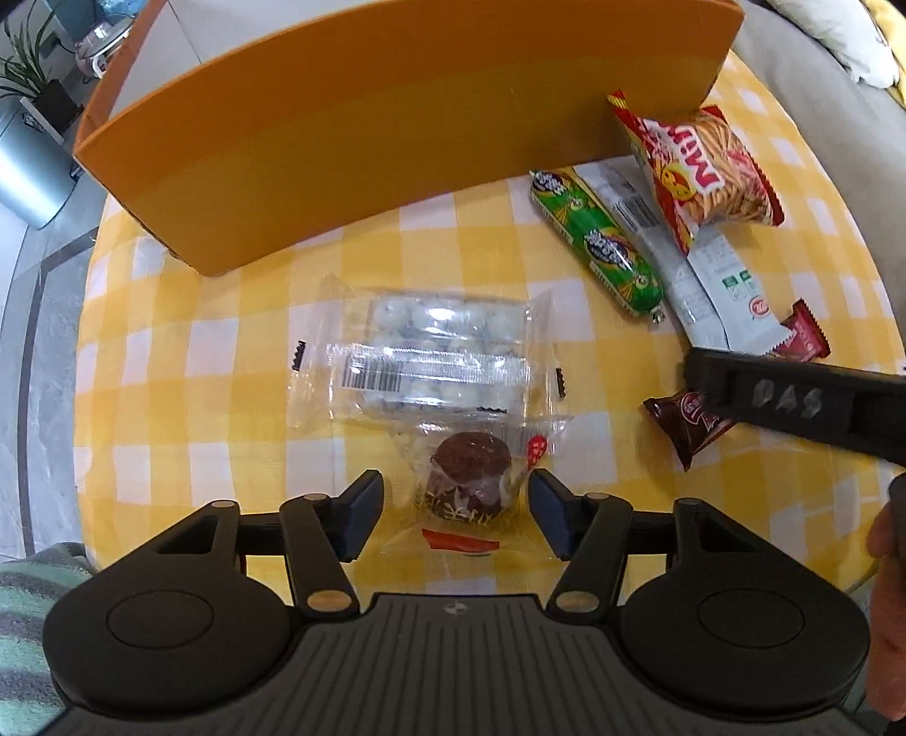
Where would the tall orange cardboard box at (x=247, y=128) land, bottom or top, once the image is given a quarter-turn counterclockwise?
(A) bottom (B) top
(A)
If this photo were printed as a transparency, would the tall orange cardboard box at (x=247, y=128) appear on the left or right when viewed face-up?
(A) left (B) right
(A)
